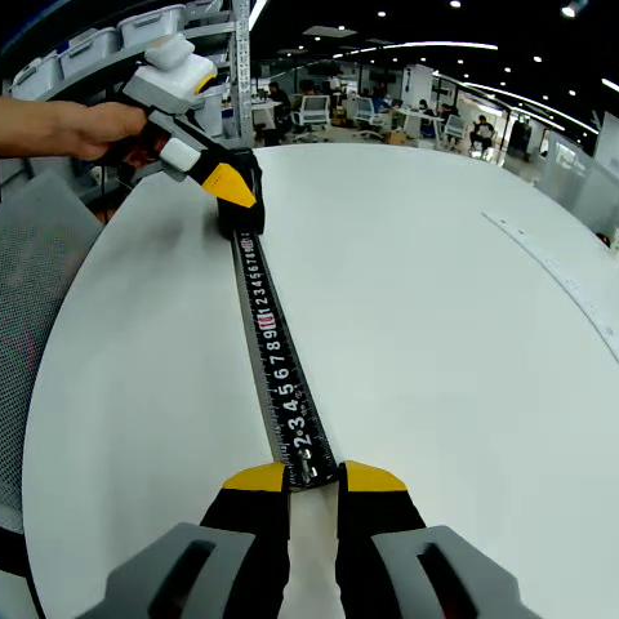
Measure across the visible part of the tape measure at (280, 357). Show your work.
True span ≈ 2.6 cm
Edges: (253, 367), (296, 352)
Span in pixels = √((296 − 253)² + (367 − 352)²) = 46 px
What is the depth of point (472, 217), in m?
0.321
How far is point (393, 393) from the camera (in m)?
0.150
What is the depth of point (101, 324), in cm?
17.7
